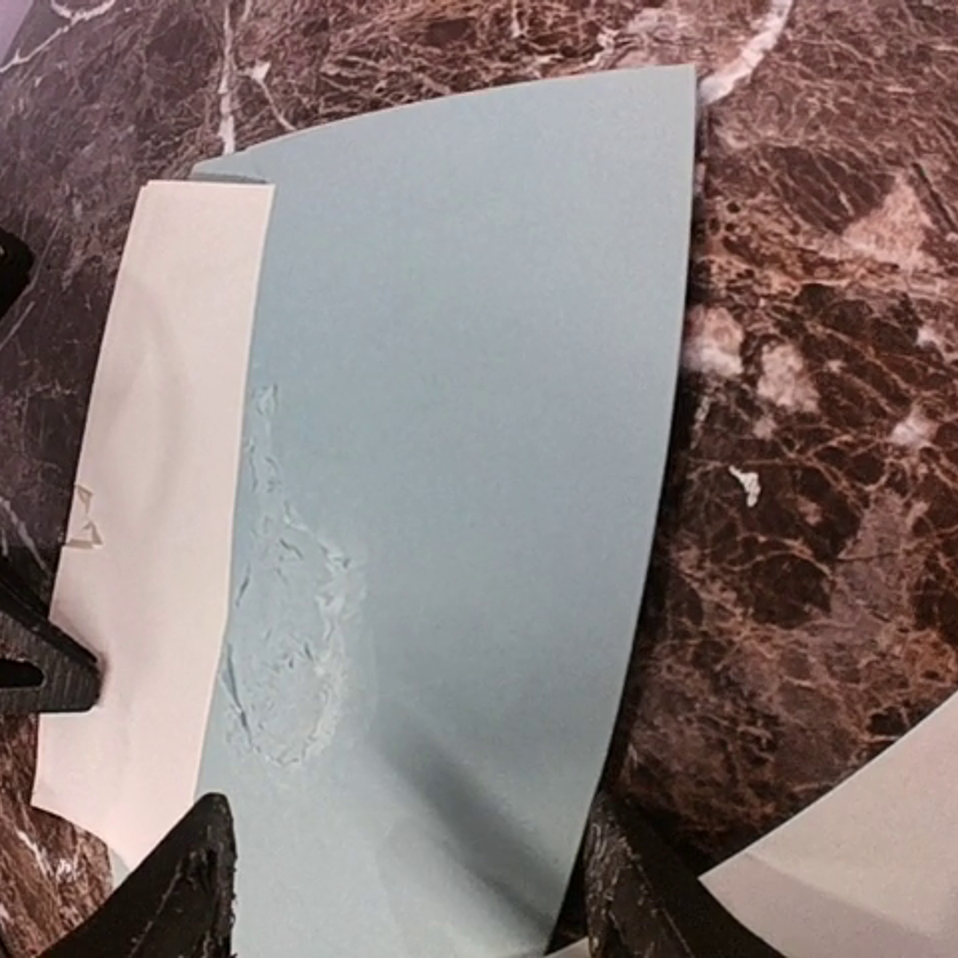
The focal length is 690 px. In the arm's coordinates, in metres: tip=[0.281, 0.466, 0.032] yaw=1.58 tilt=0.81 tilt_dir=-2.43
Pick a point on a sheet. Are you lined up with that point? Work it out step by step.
Sheet: pixel (142, 573)
Where the gripper would land, going straight down: (461, 800)
Error right in the picture ~ -0.093 m
Error up in the picture ~ 0.039 m
Picture right, in the arm's axes = (cos(yaw), sin(yaw)) = (cos(1.58), sin(1.58)) = (-0.009, 1.000)
Picture up, in the arm's axes = (-sin(yaw), cos(yaw)) = (-1.000, -0.009)
Move = error right * picture right + error up * picture up = -0.093 * (-0.009, 1.000) + 0.039 * (-1.000, -0.009) = (-0.038, -0.093) m
Goal = tip + move = (0.281, 0.466) + (-0.038, -0.093) = (0.243, 0.373) m
Distance to move = sqrt((-0.038)**2 + (-0.093)**2) = 0.100 m
Lined up (within 0.02 m)? 0.100 >= 0.02, so no
